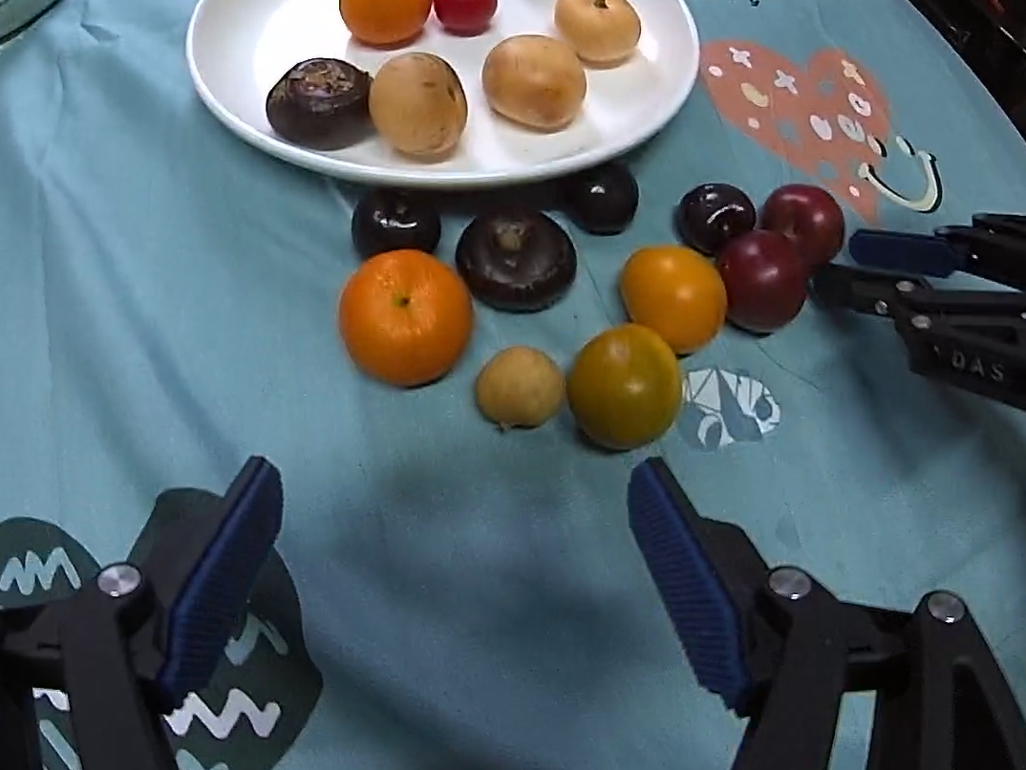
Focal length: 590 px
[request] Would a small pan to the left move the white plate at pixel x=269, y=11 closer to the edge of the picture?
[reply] no
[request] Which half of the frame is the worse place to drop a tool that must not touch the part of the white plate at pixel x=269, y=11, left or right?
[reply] left
